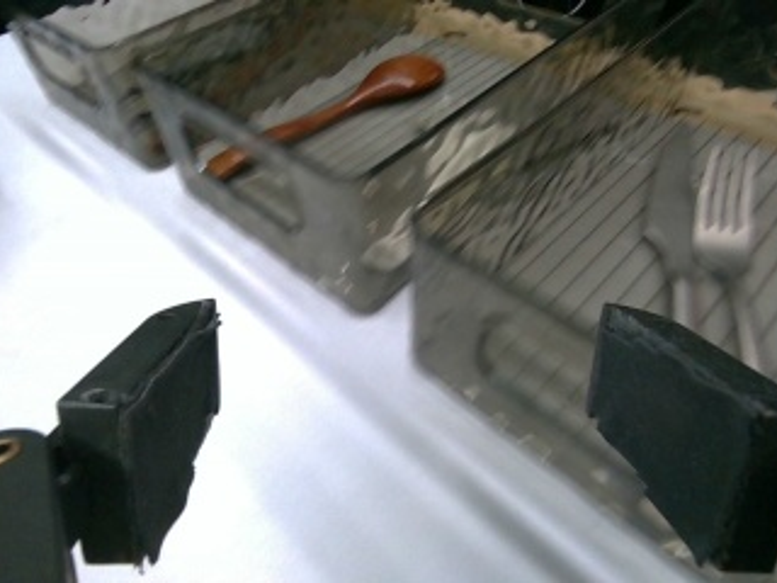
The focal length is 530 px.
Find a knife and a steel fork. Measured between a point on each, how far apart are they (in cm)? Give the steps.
Knife: at (671, 195), depth ≈ 26.5 cm
Steel fork: at (722, 236), depth ≈ 24.5 cm
Offset across the image ≈ 2.6 cm
Depth offset = 26.5 − 24.5 = 2.0 cm
Total distance = √(offset across the image² + depth offset²) = √(2.6² + 2.0²) = 3.3 cm
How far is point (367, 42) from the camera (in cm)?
38.5
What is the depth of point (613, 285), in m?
0.235
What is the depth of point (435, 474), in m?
0.188
